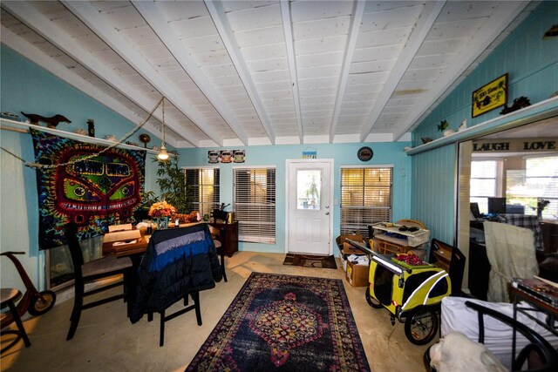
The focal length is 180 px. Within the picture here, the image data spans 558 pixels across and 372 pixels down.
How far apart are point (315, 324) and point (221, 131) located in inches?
145

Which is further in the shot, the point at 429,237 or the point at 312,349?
the point at 429,237

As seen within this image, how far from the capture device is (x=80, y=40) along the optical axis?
6.17 feet

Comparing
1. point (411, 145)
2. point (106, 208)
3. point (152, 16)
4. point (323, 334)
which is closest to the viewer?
point (152, 16)

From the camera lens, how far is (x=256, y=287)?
274 centimetres

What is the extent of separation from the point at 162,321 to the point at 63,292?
2.08 meters

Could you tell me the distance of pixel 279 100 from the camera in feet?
8.99

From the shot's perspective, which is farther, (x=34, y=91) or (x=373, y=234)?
(x=373, y=234)

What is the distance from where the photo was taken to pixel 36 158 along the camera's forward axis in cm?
227

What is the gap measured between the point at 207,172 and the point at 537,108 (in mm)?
4877

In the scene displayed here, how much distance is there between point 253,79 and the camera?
7.61ft

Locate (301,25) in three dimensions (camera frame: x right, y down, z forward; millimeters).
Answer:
(202, -1455, 1658)

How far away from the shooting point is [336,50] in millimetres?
1892

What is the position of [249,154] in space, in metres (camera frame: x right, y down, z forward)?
(-0.68, -0.73, 4.27)

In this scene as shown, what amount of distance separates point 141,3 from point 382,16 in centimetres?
198

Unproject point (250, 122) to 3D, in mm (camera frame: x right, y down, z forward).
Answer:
(-537, -1205, 3463)

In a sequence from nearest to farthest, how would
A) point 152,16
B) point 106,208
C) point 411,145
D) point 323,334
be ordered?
1. point 152,16
2. point 323,334
3. point 106,208
4. point 411,145

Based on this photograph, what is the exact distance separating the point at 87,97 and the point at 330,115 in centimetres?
384

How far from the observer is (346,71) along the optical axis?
2.03 m

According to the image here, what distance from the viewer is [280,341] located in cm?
180

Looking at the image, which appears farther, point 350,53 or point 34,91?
point 34,91

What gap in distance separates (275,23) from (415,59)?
152cm

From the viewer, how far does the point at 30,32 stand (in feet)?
6.15
